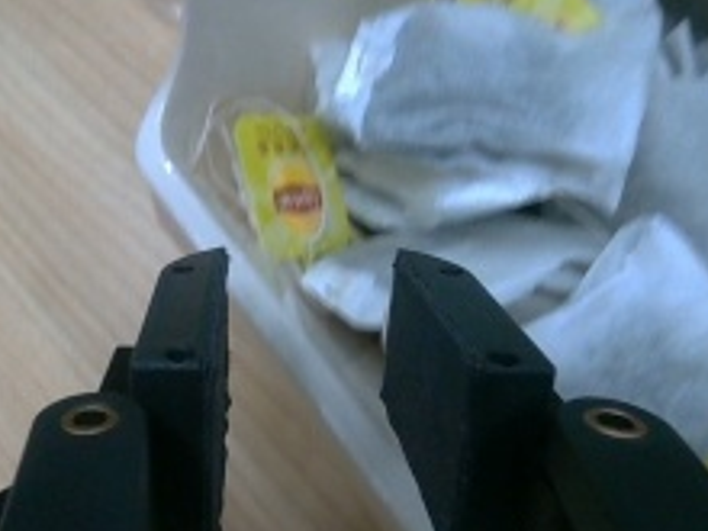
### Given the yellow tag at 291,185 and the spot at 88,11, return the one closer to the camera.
yellow tag at 291,185

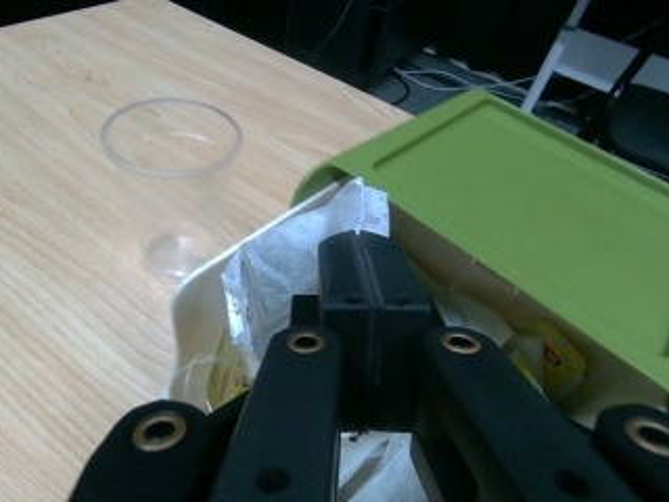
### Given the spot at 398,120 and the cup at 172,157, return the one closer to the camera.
cup at 172,157

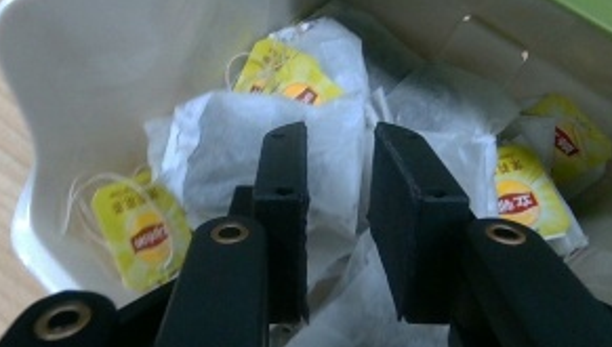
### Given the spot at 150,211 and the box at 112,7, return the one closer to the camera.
box at 112,7

